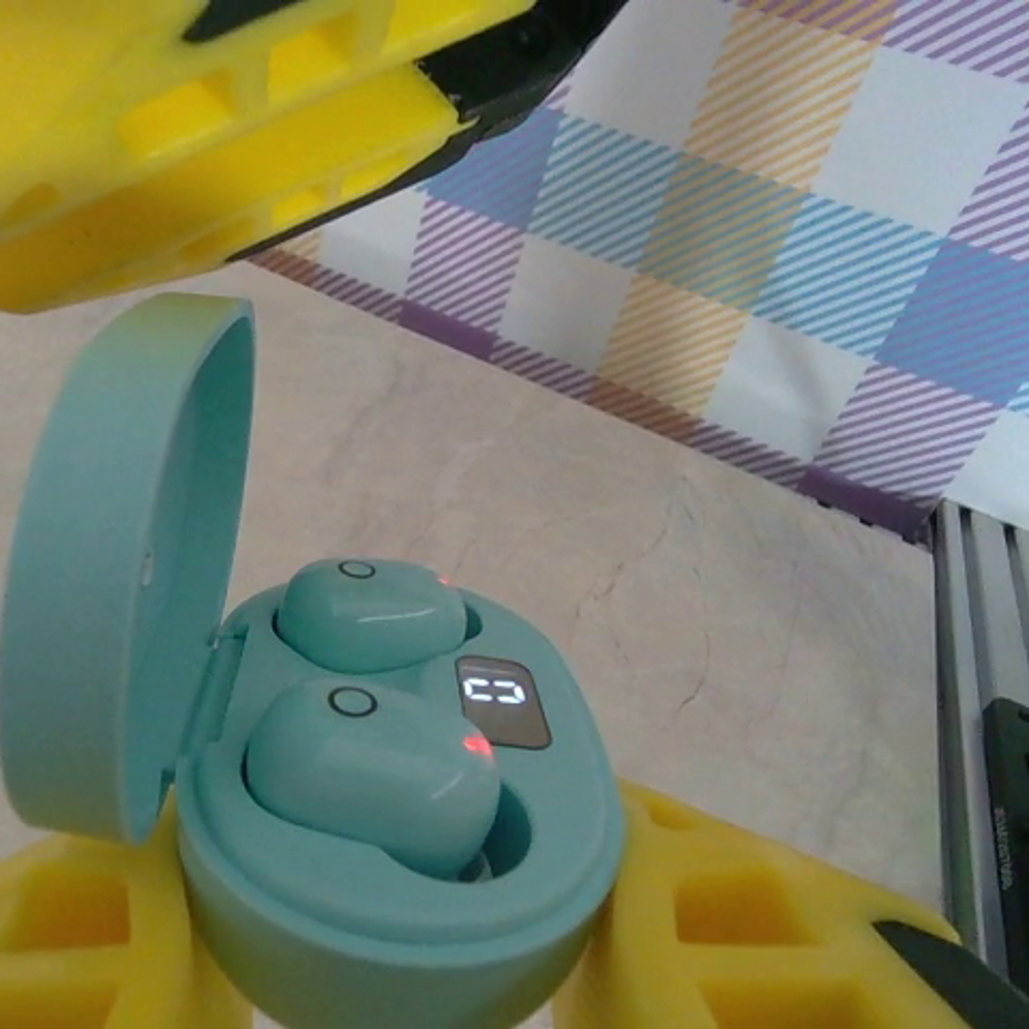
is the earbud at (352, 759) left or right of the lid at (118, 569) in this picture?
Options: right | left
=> right
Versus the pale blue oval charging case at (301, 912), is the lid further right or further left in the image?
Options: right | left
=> left
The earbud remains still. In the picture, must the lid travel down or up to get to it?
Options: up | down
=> down
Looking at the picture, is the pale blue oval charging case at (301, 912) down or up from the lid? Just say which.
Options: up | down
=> down
